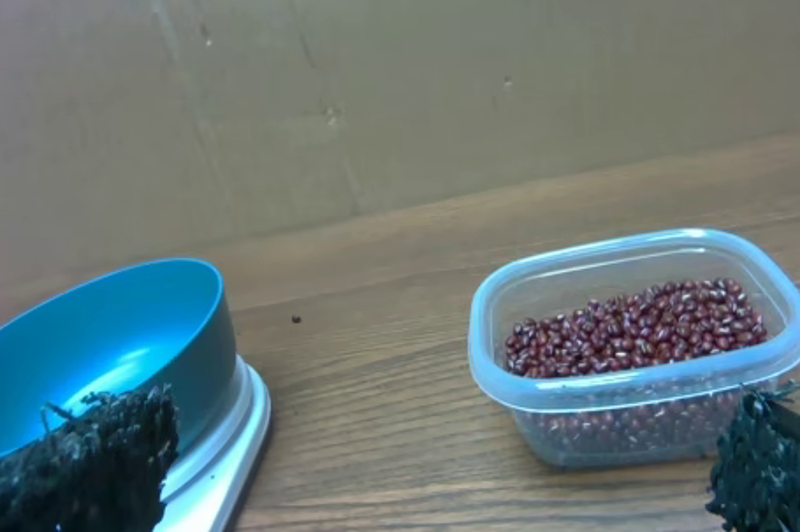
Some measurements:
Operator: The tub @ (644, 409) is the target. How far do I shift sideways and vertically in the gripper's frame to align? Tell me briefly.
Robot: You'd move 0.083 m right and 0.112 m down.
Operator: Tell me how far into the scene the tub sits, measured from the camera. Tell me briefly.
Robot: 0.250 m, roughly.
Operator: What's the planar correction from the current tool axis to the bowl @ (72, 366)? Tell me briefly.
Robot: Shift 0.253 m left and 0.176 m down.
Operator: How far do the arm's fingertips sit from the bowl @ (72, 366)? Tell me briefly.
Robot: Around 0.382 m, I'd say.
